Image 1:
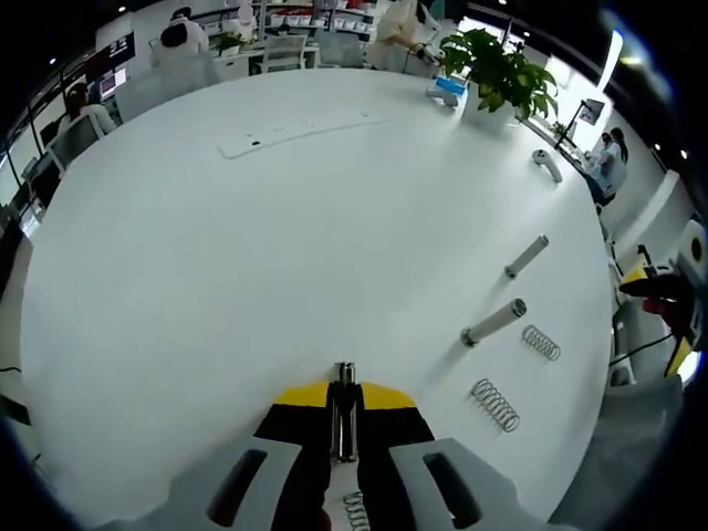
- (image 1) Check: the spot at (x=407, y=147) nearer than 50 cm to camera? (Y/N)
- Y.
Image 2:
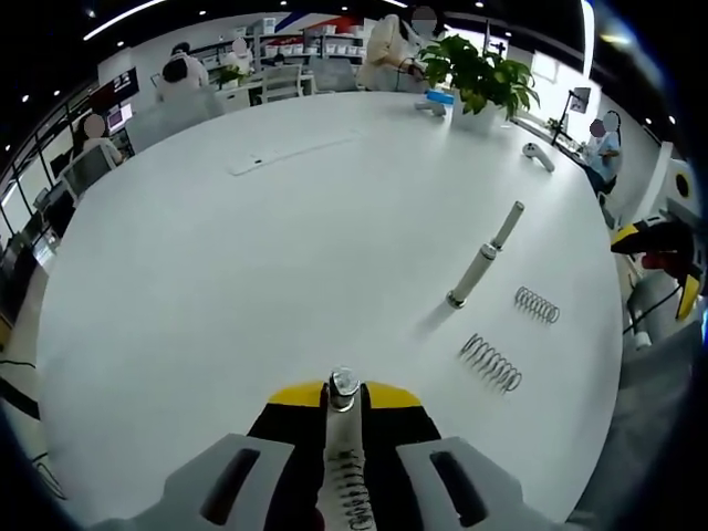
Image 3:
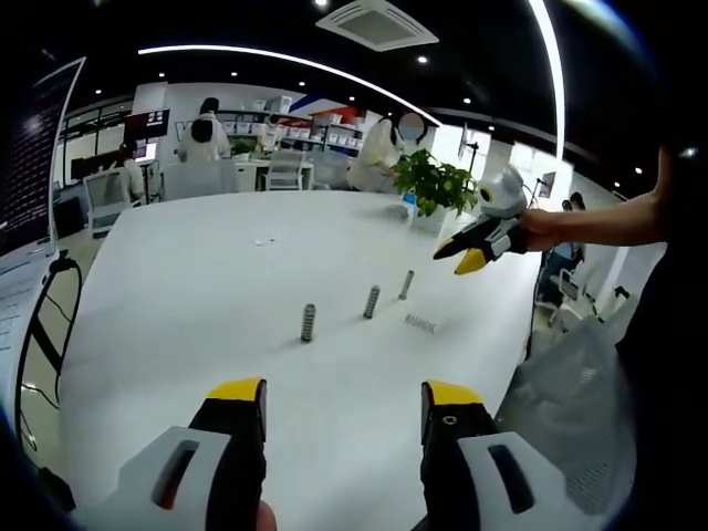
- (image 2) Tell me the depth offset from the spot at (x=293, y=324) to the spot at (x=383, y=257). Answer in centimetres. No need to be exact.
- 4 cm.
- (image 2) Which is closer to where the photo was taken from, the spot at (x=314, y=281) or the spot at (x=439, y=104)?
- The spot at (x=314, y=281).
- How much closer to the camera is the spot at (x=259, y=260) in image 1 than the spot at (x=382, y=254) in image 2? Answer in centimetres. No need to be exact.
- 3 cm.
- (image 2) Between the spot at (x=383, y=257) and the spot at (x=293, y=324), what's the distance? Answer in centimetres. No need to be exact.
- 9 cm.
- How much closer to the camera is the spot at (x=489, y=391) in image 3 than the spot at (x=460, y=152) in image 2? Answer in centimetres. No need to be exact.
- 13 cm.
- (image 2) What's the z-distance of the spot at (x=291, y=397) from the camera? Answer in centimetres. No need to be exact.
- 8 cm.
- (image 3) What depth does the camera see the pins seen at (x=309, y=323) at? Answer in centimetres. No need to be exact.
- 29 cm.
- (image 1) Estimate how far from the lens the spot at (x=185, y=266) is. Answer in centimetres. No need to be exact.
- 16 cm.
